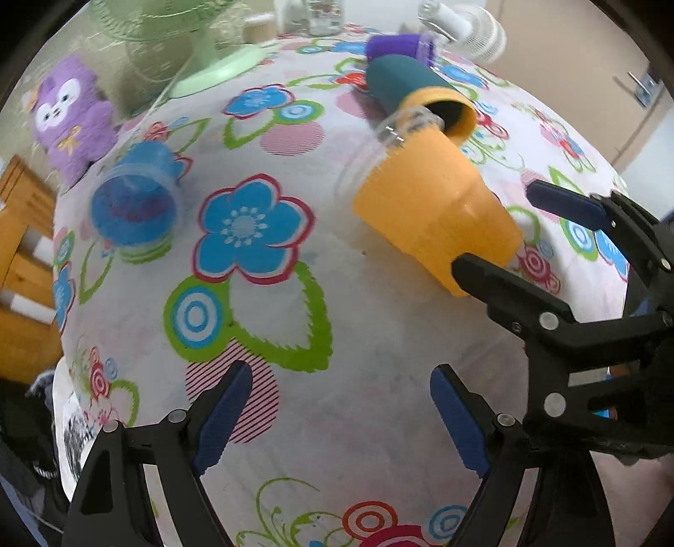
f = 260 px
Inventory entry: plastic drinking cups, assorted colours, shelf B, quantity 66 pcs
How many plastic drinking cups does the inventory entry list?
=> 66 pcs
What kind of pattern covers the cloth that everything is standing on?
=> Colourful flowers on white
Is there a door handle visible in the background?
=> Yes, on the right
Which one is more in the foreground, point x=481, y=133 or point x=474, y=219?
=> Point x=474, y=219
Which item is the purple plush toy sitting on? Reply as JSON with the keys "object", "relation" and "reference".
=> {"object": "purple plush toy", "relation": "on", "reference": "table"}
